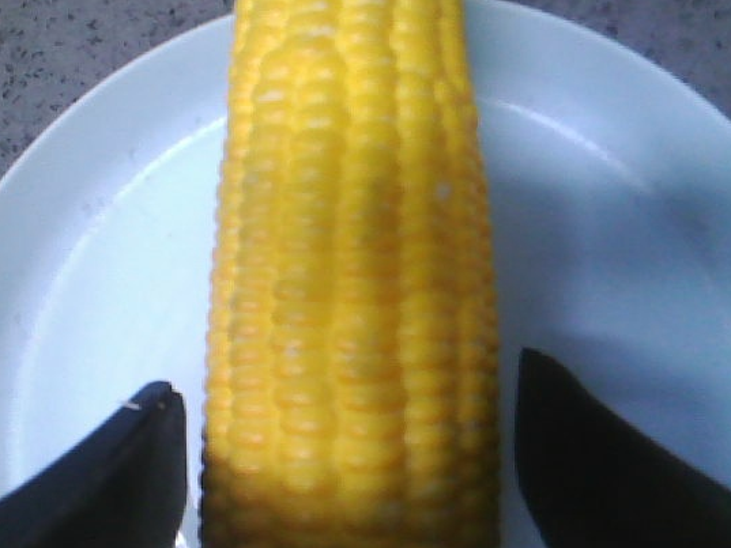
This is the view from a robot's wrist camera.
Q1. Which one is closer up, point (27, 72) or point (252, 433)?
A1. Point (252, 433)

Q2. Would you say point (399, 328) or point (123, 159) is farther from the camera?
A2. Point (123, 159)

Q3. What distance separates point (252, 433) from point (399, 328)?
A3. Approximately 25 mm

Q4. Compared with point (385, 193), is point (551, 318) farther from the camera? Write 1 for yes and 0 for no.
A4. 1

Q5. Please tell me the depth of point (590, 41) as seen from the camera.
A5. Approximately 133 mm

